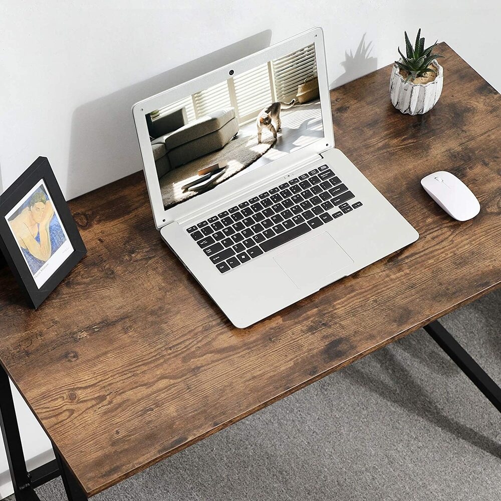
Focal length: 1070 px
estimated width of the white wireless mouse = 0.05 metres
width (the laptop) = 0.36 metres
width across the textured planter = 0.09 metres
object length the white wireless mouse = 0.10 metres
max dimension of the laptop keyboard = 0.26 metres
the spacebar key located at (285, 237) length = 0.09 metres
